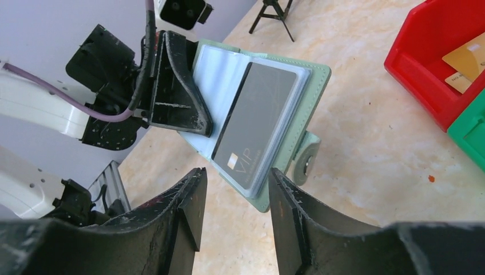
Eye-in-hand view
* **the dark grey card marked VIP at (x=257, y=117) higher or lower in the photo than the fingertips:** higher
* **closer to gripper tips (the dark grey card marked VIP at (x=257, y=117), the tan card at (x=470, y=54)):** the dark grey card marked VIP
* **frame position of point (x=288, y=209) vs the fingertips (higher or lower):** lower
